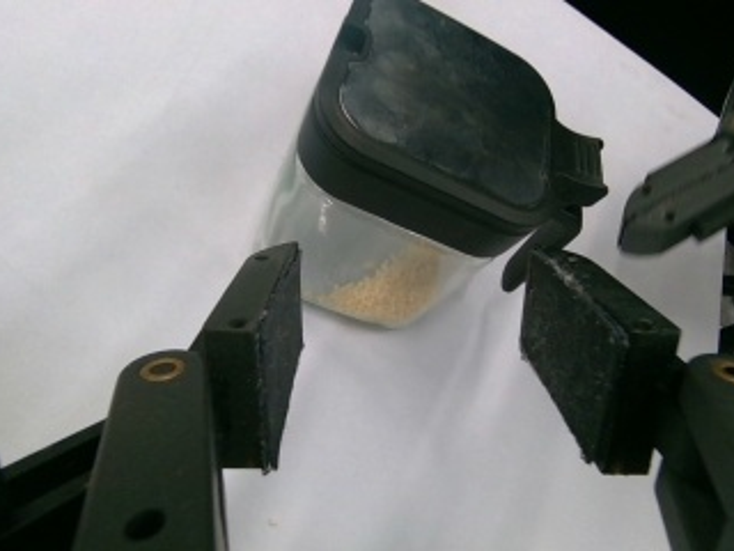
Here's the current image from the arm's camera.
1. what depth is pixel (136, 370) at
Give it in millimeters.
About 70 mm.
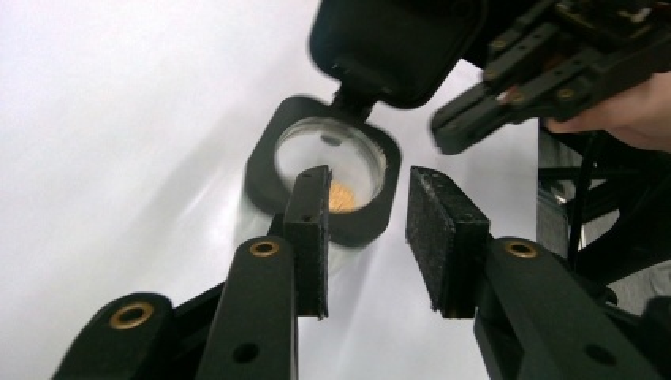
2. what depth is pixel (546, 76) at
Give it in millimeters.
About 188 mm.
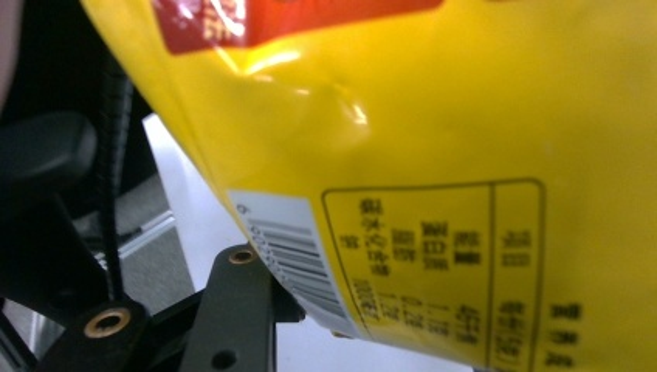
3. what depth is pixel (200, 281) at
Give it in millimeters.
About 224 mm.
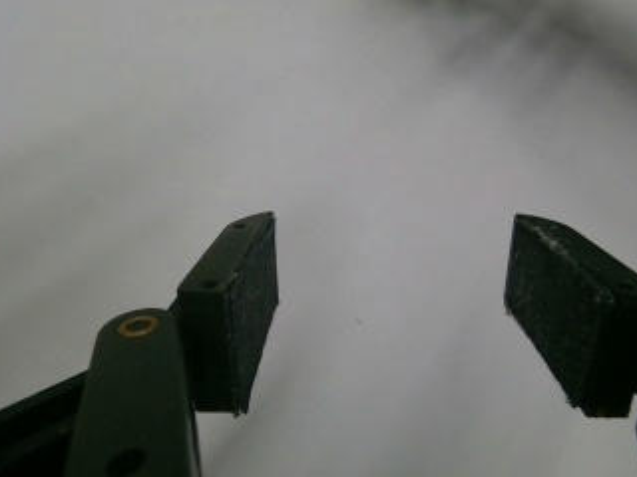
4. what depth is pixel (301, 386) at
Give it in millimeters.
About 153 mm.
